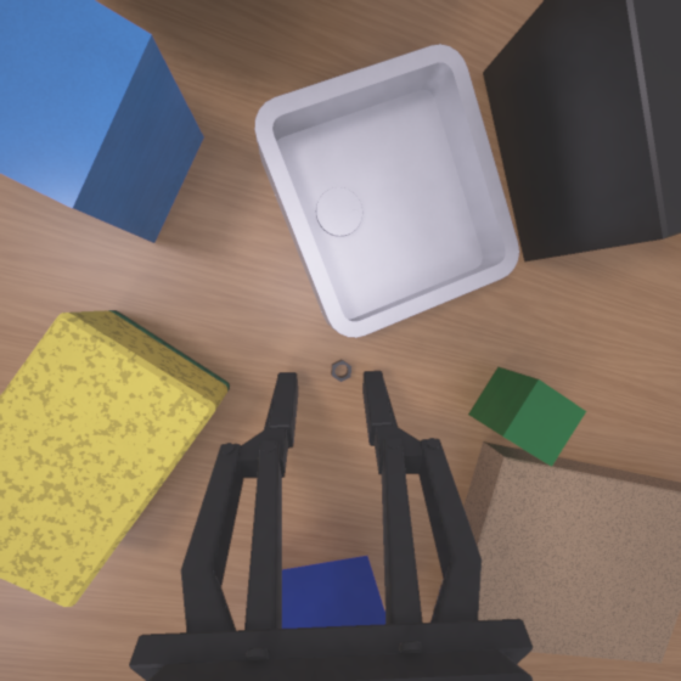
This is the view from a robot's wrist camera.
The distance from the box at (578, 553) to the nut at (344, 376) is 16.2 centimeters.
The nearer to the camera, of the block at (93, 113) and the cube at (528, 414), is the block.
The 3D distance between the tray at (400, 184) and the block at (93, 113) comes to 12.3 centimeters.
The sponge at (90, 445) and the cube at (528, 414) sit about 18.3 centimeters from each other.
